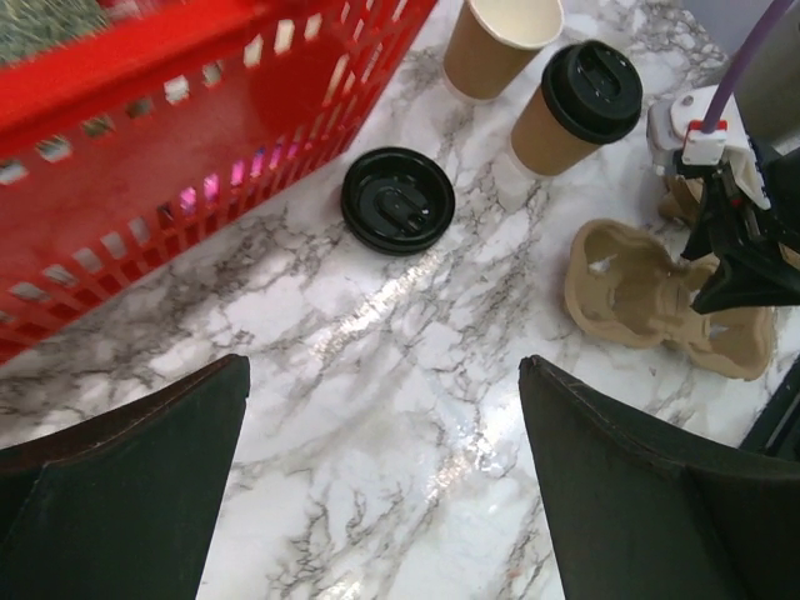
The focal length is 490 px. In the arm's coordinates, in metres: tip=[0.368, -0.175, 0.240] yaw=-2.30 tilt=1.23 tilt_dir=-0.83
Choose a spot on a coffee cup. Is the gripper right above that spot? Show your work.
Coffee cup: pixel (584, 106)
Where the gripper would land: (312, 431)
Offset right in the image: about 0.179 m
Offset up in the image: about 0.235 m
Image right, in the arm's axes = (cos(yaw), sin(yaw)) = (cos(-2.30), sin(-2.30)) = (-0.666, -0.746)
Image up, in the arm's axes = (-sin(yaw), cos(yaw)) = (0.746, -0.666)
Move = offset right * image right + offset up * image up = 0.179 * (-0.666, -0.746) + 0.235 * (0.746, -0.666) = (0.056, -0.290) m
Target = tip + move = (0.368, -0.175) + (0.056, -0.290) = (0.424, -0.465) m
Length of the move = sqrt(0.056^2 + (-0.290)^2) = 0.295 m
Lined up (within 0.02 m)? 0.295 >= 0.02, so no
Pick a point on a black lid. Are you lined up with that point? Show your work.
Black lid: pixel (398, 196)
Where the gripper would land: (312, 431)
Offset right in the image: about 0.056 m
Offset up in the image: about 0.187 m
Image right, in the arm's axes = (cos(yaw), sin(yaw)) = (cos(-2.30), sin(-2.30)) = (-0.666, -0.746)
Image up, in the arm's axes = (-sin(yaw), cos(yaw)) = (0.746, -0.666)
Move = offset right * image right + offset up * image up = 0.056 * (-0.666, -0.746) + 0.187 * (0.746, -0.666) = (0.102, -0.166) m
Target = tip + move = (0.368, -0.175) + (0.102, -0.166) = (0.470, -0.341) m
Length of the move = sqrt(0.102^2 + (-0.166)^2) = 0.195 m
Lined up (within 0.02 m)? 0.195 >= 0.02, so no
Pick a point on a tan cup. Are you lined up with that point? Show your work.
Tan cup: pixel (498, 34)
Where the gripper would land: (312, 431)
Offset right in the image: about 0.114 m
Offset up in the image: about 0.295 m
Image right, in the arm's axes = (cos(yaw), sin(yaw)) = (cos(-2.30), sin(-2.30)) = (-0.666, -0.746)
Image up, in the arm's axes = (-sin(yaw), cos(yaw)) = (0.746, -0.666)
Move = offset right * image right + offset up * image up = 0.114 * (-0.666, -0.746) + 0.295 * (0.746, -0.666) = (0.144, -0.282) m
Target = tip + move = (0.368, -0.175) + (0.144, -0.282) = (0.512, -0.457) m
Length of the move = sqrt(0.144^2 + (-0.282)^2) = 0.317 m
Lined up (within 0.02 m)? 0.317 >= 0.02, so no
